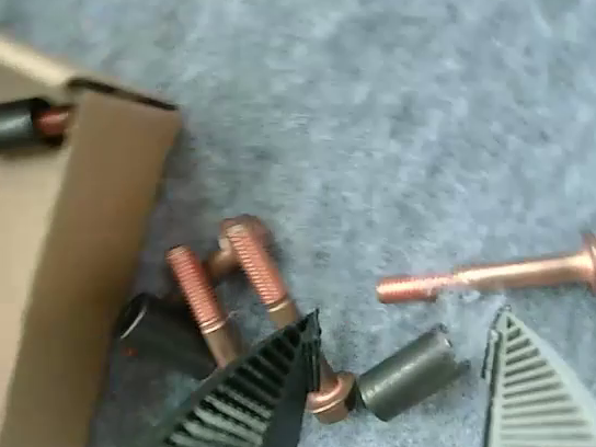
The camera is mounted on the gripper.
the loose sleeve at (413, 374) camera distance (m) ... 0.16
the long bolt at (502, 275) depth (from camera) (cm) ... 16
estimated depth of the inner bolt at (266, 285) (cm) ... 16
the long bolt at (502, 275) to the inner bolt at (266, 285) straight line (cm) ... 8
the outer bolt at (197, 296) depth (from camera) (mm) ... 165
